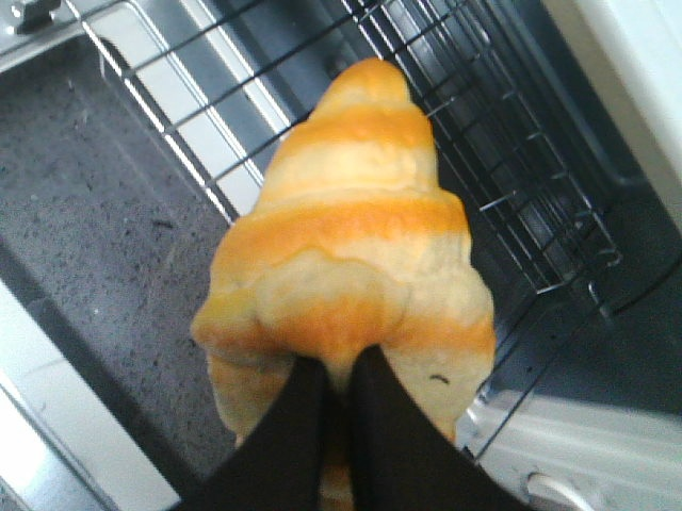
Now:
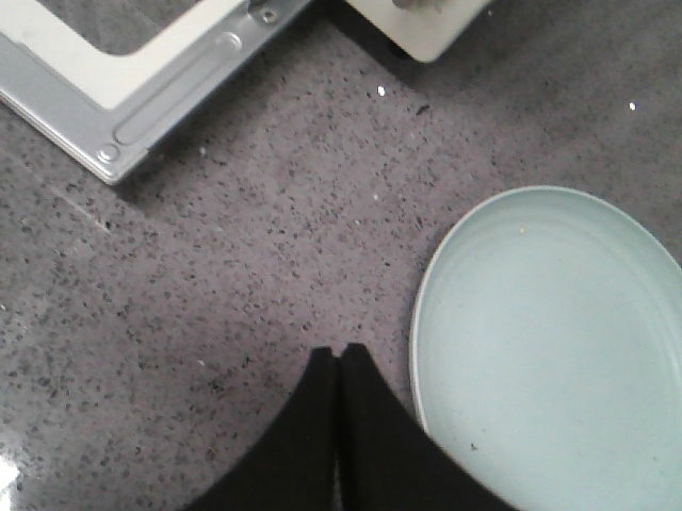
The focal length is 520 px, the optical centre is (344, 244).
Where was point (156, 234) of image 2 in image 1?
out of view
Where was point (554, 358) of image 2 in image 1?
out of view
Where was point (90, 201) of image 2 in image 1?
out of view
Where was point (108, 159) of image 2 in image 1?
out of view
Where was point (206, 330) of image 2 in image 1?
out of view
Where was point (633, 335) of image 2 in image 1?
out of view
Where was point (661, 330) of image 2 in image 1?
out of view
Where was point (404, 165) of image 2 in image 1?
out of view
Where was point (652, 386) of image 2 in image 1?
out of view
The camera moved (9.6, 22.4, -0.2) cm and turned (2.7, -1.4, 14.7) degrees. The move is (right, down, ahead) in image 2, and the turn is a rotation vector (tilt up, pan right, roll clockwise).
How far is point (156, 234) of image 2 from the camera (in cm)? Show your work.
Same point in image 1: out of view, so can't triangulate
Estimated depth ≈ 22.9 cm
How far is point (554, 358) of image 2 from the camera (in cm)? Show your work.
Same point in image 1: out of view, so can't triangulate
Estimated depth ≈ 28.6 cm
